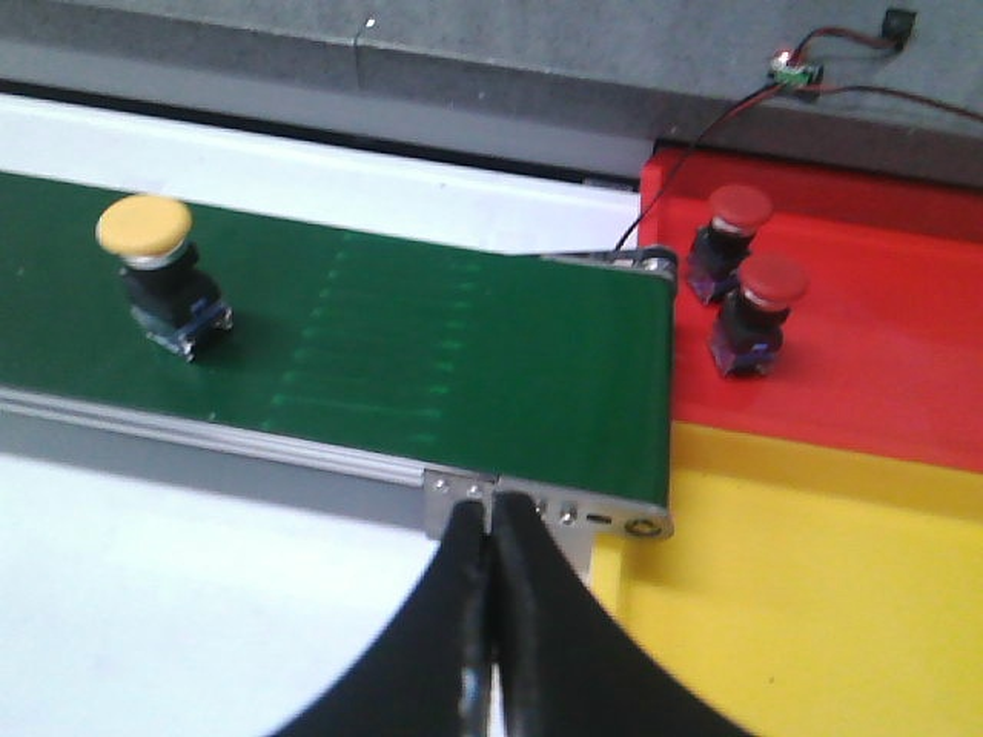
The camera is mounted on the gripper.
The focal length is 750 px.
Input: Which side edge of the image, left or right, would the yellow button at (142,223) reach first if pushed sideways along the shortest route out?
Output: Left.
Input: Would a robot be mistaken if it reported that the red button at (742,206) appears left of the yellow button at (142,223) in the camera image?
Output: Yes.
Input: For the red button at (742,206) to be deleted by the crop, which half of the frame should be trimmed off, left or right?
Output: Right.
